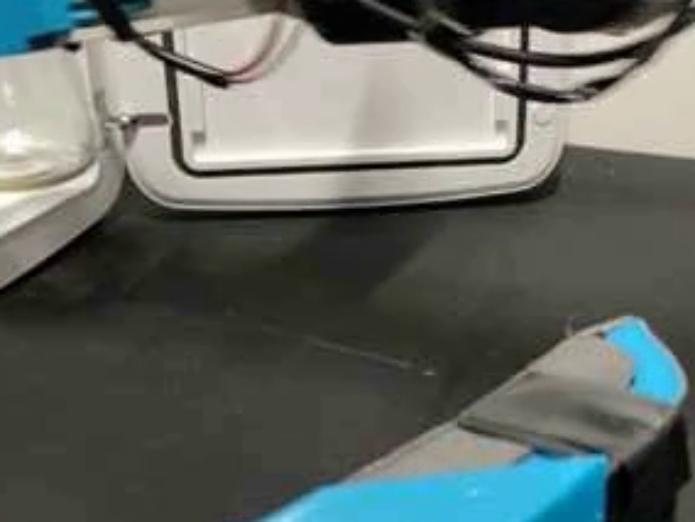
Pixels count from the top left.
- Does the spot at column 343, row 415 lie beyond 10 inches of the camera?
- Yes.
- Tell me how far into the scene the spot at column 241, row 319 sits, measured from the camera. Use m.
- Approximately 0.533 meters.
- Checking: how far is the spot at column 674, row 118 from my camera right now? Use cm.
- Approximately 73.9 centimeters.
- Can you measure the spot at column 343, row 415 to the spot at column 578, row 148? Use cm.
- Approximately 38.9 centimeters.
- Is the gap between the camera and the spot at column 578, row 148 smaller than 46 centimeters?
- No.
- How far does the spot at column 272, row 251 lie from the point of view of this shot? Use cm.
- Approximately 61.0 centimeters.
